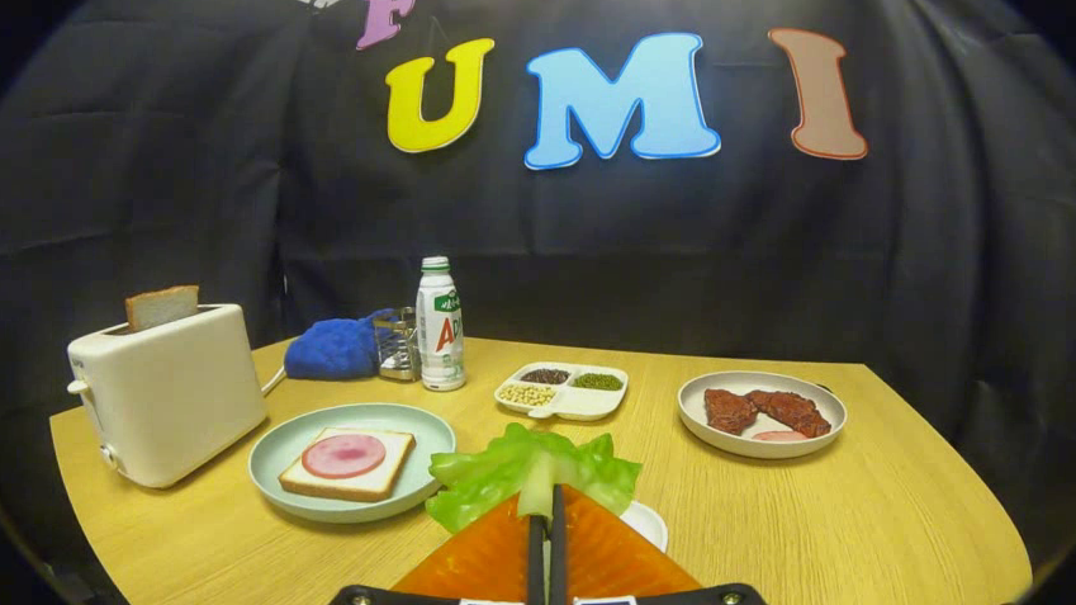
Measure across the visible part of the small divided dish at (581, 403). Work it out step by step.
True size ≈ 16.6 cm
Edge pixels: (498, 387), (624, 394)
Size in pixels = √((624 − 498)² + (394 − 387)²) = 126 px
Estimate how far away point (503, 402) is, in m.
0.507
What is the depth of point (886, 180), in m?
0.489
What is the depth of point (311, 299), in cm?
103.3
